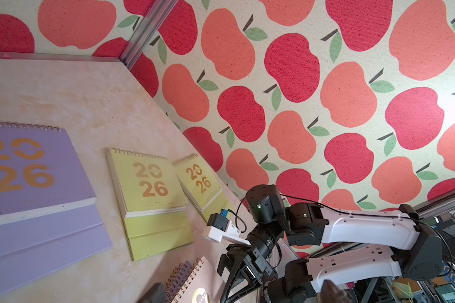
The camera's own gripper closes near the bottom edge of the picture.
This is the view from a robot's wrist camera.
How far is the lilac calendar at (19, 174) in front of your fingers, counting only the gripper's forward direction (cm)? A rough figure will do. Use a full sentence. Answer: To be level with the lilac calendar at (19, 174), the gripper must still advance 18 centimetres.
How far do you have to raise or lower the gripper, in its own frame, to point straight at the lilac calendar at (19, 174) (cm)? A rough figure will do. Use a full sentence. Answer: The gripper's vertical error to the lilac calendar at (19, 174), expressed in its own frame, is 3 centimetres down.
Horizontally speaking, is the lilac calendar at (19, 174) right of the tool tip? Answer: No.
